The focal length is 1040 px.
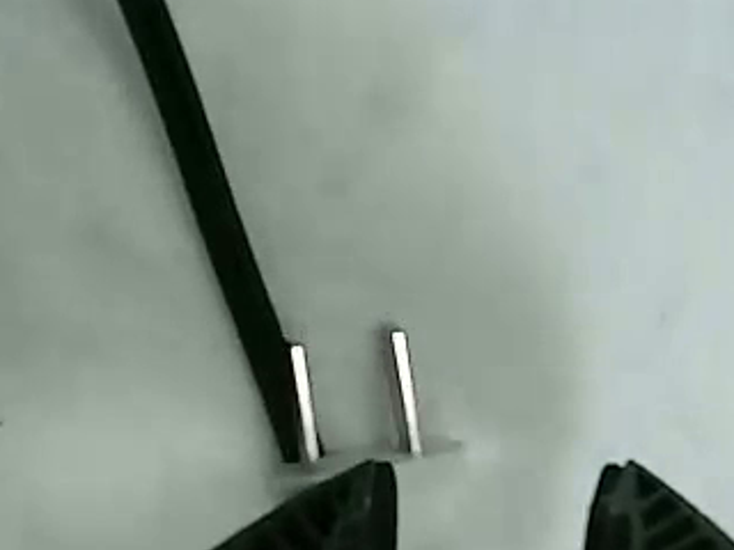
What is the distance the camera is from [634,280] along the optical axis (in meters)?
0.127

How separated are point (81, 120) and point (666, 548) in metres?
0.082

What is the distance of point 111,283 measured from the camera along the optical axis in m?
0.131

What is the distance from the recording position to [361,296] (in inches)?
5.11

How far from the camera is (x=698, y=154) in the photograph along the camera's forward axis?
0.122 m

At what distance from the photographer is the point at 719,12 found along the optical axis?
0.117 metres

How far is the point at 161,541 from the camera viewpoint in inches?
5.56

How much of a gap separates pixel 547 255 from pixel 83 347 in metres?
0.059

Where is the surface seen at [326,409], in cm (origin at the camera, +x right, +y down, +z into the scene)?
(-0.5, 1.7, 13.4)

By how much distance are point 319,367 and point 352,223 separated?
19mm

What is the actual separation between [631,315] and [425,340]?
26 mm

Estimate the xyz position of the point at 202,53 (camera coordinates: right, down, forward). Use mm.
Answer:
(-19, -25, 122)

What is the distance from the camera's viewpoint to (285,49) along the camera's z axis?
12.1cm

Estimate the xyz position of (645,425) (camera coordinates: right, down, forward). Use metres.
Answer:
(0.036, 0.019, 0.132)

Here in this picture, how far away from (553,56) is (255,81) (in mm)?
34

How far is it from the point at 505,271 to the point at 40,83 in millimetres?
59

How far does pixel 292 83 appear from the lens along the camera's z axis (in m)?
0.123

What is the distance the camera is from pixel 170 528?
5.53 inches
